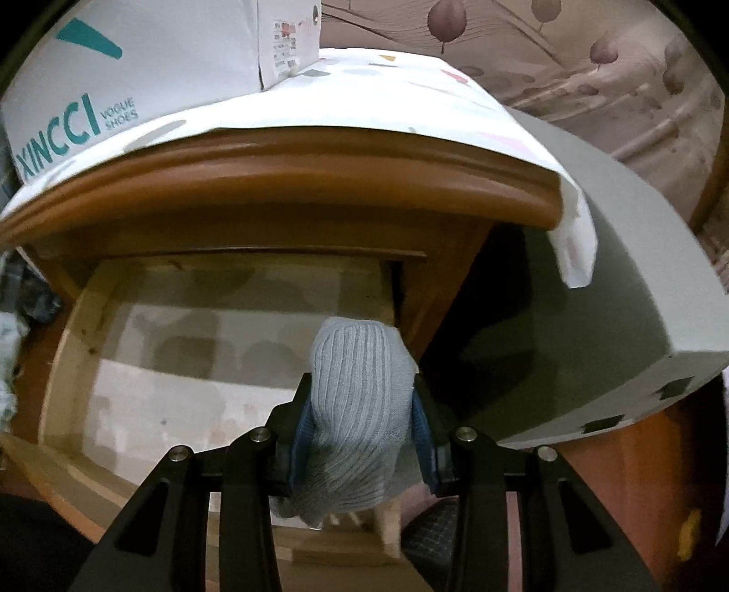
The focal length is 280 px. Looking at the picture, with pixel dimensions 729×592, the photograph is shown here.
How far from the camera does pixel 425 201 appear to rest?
91 millimetres

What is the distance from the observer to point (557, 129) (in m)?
0.285

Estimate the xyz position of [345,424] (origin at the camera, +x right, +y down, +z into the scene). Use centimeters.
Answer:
(-0.7, 4.2, 9.8)

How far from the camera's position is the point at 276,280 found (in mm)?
317

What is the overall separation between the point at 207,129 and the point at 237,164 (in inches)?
0.74

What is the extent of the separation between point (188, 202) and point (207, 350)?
21.7 centimetres

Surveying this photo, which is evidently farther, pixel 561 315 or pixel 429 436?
pixel 561 315

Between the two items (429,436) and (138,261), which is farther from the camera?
(138,261)

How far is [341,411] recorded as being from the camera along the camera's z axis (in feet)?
0.328

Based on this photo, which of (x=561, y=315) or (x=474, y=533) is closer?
(x=474, y=533)

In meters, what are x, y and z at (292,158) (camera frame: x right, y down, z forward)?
(-0.024, -0.050, 0.082)

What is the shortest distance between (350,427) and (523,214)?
0.345 feet

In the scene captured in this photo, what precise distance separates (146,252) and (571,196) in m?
0.248

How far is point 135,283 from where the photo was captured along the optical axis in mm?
298

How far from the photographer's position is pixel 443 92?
12.7cm

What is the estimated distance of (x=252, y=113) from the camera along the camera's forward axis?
0.263 feet

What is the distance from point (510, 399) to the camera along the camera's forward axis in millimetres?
248

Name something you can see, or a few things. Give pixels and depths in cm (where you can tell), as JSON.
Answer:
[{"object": "brown wooden nightstand", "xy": [283, 182], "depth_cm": 8.6}, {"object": "grey shoe box", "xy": [137, 59]}, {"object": "white cloth", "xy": [365, 96], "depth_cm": 10.0}, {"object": "grey panel", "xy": [615, 283]}, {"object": "open drawer", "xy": [69, 364]}]
